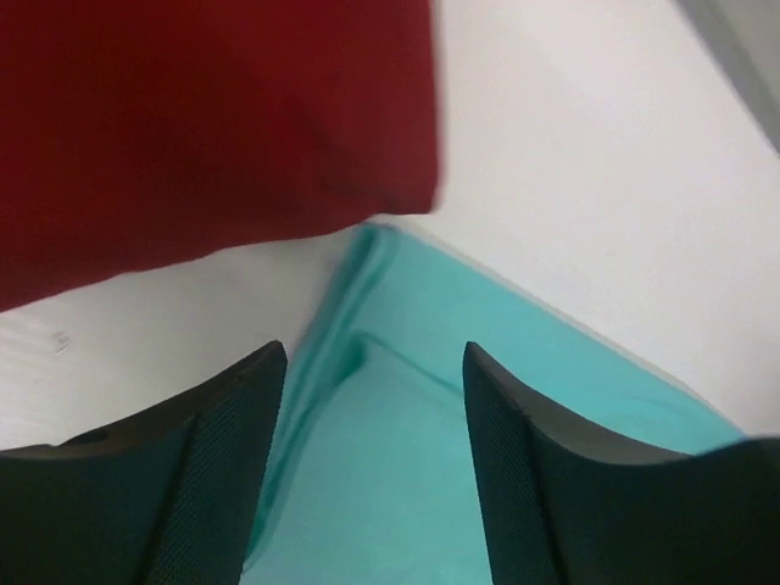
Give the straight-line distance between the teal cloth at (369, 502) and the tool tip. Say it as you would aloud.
Thirteen centimetres.
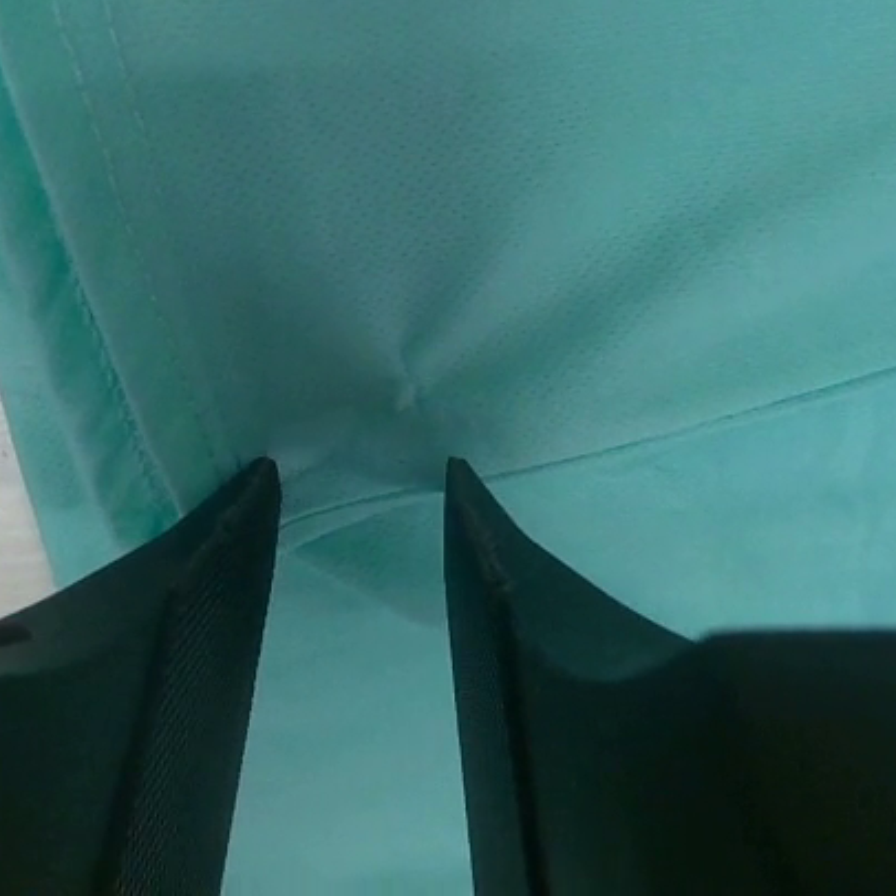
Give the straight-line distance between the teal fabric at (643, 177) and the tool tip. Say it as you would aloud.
Seven centimetres.
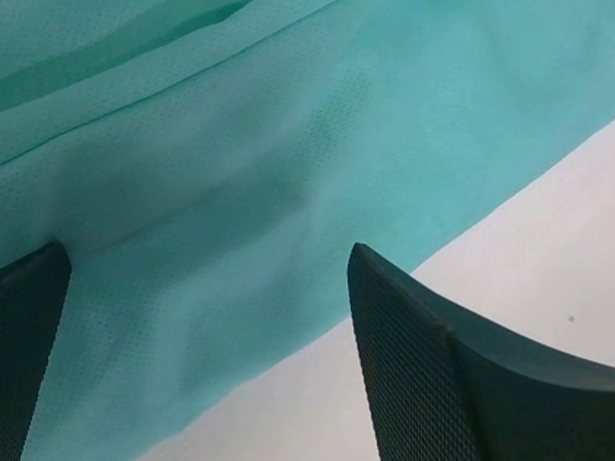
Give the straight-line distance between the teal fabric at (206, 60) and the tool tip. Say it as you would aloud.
Five centimetres.
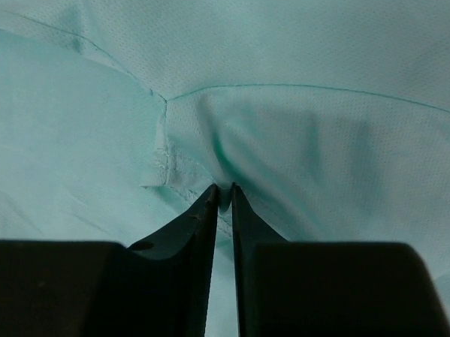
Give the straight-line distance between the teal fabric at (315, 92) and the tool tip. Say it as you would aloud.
Six centimetres.
